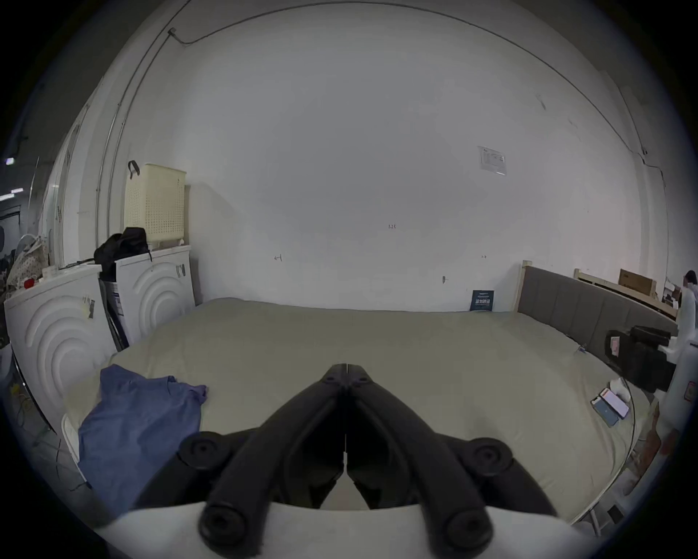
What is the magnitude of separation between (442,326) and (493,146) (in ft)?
3.92

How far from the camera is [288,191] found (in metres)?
1.05

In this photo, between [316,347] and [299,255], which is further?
[299,255]

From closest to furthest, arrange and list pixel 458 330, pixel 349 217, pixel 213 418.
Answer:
pixel 213 418
pixel 458 330
pixel 349 217

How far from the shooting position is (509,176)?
0.98 meters

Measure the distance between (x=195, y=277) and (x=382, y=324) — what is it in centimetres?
127.6

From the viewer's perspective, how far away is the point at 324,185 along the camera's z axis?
1040mm

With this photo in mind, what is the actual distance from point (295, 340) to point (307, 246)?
0.56 m

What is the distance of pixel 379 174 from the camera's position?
40.20 inches

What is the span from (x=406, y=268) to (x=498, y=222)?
69.3 cm

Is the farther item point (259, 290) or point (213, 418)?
point (259, 290)

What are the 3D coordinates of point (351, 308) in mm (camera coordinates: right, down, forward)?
(10, 160, 1189)

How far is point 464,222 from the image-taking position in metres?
1.06

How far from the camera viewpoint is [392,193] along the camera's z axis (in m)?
1.04

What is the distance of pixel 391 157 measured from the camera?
3.270 feet

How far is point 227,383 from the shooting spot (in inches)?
18.34

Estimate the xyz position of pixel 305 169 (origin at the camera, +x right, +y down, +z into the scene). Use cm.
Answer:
(-24.4, -61.3, 102.1)

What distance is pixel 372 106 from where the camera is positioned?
919 millimetres

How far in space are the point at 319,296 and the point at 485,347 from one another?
89.0 cm

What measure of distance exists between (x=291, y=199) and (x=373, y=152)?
1.726 ft

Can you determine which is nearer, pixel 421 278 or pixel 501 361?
pixel 501 361

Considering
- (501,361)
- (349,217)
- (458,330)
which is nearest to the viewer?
(501,361)

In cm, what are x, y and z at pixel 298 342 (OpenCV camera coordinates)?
(-19.4, 23.3, 74.0)
